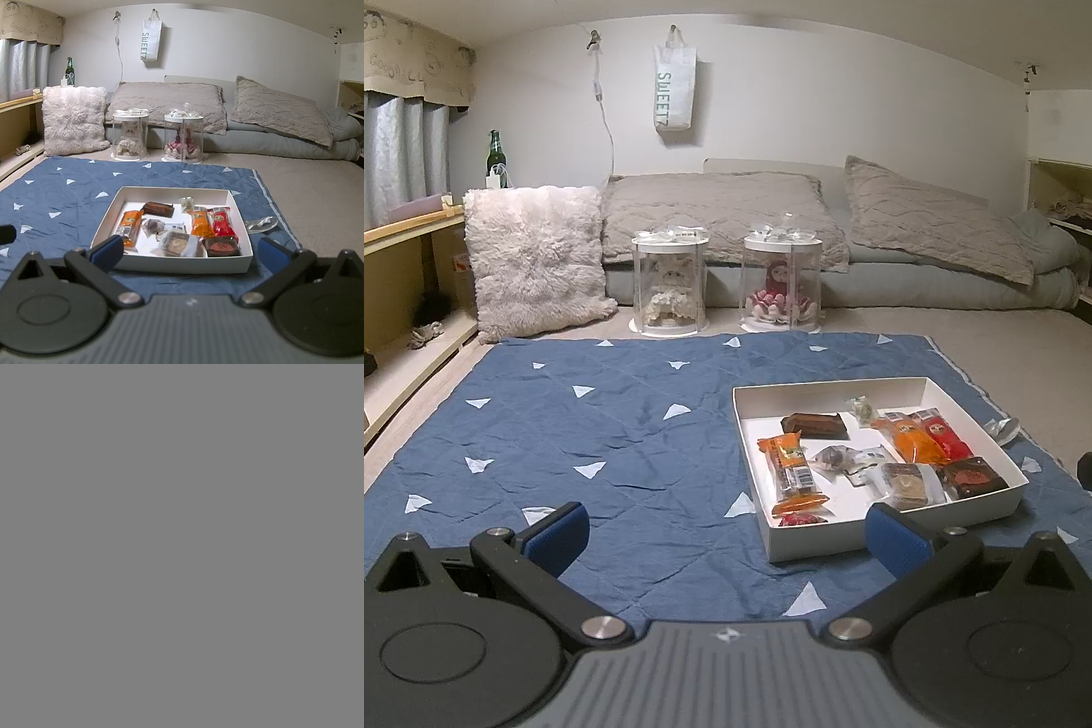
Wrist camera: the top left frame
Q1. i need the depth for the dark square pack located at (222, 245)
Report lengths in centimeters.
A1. about 41.5 cm

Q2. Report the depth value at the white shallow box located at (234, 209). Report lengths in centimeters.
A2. about 53.6 cm

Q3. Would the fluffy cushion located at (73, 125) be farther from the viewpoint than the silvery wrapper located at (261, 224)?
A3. yep

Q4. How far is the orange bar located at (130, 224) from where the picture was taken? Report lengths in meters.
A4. about 0.472 m

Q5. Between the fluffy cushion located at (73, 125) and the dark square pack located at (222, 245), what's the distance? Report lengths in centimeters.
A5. about 91.6 cm

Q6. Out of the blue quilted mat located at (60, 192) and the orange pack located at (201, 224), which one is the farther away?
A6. the blue quilted mat

